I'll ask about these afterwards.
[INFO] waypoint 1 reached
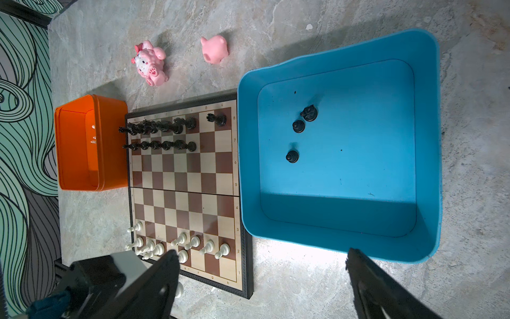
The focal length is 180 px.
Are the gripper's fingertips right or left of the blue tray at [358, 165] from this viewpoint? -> left
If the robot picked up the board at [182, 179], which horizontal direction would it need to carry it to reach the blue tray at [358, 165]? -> right
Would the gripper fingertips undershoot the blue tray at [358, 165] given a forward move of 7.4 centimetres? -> Yes.
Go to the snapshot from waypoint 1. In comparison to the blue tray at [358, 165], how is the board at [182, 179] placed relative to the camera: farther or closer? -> farther
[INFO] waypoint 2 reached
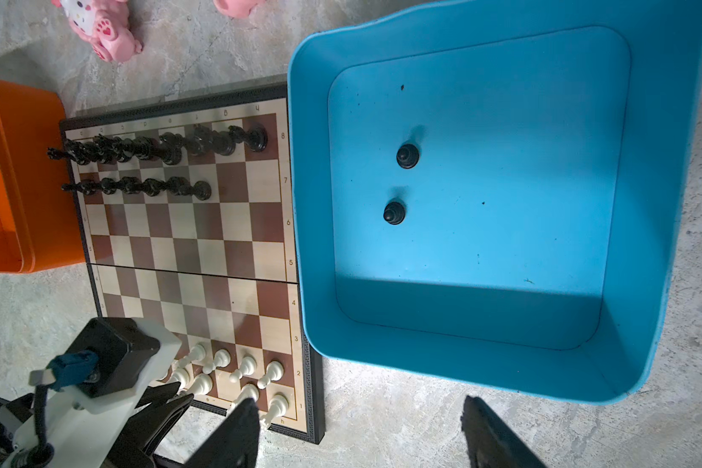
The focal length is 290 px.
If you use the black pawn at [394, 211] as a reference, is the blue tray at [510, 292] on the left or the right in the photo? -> right
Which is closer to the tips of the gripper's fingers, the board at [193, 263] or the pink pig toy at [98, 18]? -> board
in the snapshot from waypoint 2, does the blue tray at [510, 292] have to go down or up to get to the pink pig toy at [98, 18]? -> up
